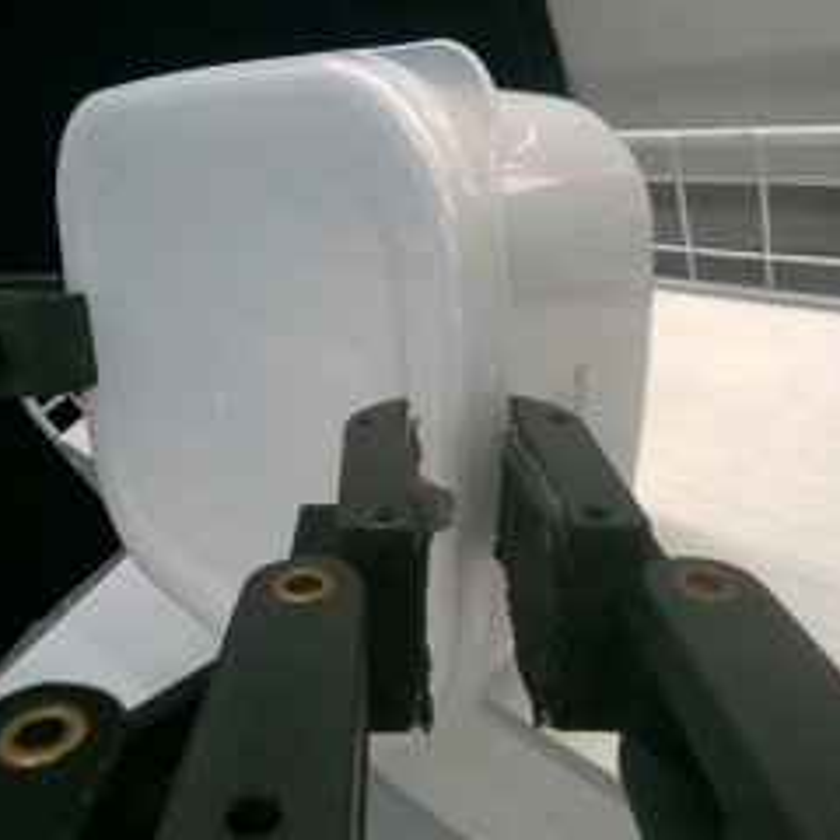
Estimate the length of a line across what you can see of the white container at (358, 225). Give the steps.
Real size ≈ 14.4 cm
Edges: (88, 422), (644, 352)
Size in pixels = √((644 - 88)² + (422 - 352)²) = 560 px
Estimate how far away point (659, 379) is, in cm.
21.8
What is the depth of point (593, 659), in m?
0.080
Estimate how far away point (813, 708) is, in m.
0.054
